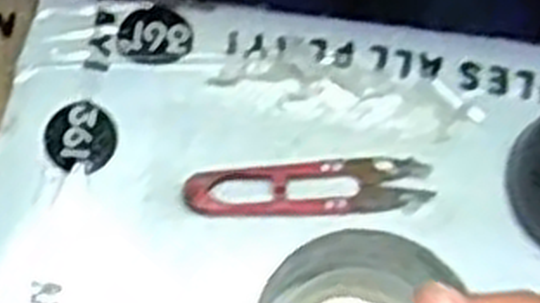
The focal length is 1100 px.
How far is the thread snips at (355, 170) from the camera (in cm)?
46.5
